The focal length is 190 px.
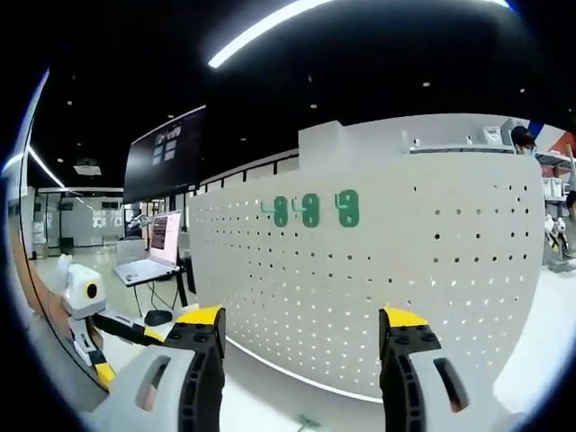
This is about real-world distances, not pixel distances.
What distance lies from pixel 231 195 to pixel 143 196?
67.4cm

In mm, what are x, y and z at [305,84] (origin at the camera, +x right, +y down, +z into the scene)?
(93, -1875, 2118)

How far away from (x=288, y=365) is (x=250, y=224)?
0.280 metres

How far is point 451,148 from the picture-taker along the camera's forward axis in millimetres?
1504

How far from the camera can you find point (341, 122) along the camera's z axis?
2.763 meters

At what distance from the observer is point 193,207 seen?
0.456 meters

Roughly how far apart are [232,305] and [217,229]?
0.169m

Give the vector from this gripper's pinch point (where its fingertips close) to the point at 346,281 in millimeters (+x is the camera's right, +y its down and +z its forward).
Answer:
(48, 20, 98)

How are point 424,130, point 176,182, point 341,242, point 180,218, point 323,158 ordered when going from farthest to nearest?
point 323,158
point 424,130
point 180,218
point 176,182
point 341,242

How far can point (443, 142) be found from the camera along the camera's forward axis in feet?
6.018

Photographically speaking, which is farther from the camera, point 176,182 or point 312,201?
point 176,182

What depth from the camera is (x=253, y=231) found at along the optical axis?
12.43 inches

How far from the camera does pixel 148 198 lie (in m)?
0.667

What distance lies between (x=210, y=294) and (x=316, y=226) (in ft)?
1.159

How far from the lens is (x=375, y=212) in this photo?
20.3cm

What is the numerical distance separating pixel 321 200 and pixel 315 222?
30 mm

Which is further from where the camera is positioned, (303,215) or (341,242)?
(303,215)

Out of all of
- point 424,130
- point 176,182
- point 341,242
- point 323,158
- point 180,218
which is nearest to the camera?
point 341,242

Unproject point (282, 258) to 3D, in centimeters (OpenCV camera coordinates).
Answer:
(-2.5, 5.7, 28.1)

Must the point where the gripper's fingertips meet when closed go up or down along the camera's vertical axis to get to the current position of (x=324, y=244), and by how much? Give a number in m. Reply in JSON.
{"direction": "up", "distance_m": 0.025}

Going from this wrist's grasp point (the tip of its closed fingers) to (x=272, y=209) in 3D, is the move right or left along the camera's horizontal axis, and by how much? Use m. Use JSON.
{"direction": "left", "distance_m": 0.052}

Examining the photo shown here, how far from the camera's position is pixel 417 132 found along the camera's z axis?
2051 millimetres

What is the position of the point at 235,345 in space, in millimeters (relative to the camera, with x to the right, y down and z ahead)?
(-156, 305, 377)

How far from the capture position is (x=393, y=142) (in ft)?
7.444

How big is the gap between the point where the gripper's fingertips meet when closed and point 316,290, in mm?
129

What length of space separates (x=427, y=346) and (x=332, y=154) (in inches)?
113.78

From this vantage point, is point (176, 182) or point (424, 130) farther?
point (424, 130)
